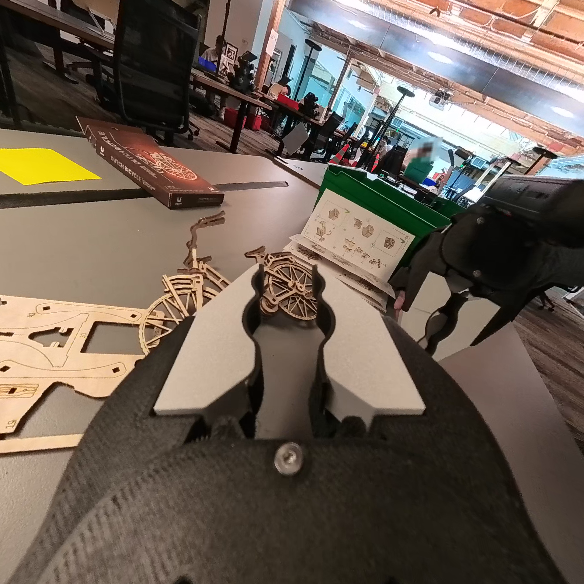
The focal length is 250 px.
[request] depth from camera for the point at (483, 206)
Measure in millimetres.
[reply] 199 millimetres
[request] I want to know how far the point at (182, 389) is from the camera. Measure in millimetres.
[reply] 68 millimetres
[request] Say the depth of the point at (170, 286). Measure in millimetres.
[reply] 181 millimetres
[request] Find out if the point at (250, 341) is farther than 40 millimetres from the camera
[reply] yes
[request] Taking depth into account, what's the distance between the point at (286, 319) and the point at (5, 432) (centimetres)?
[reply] 18.4 centimetres
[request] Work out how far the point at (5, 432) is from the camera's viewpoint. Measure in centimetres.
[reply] 10.9 centimetres
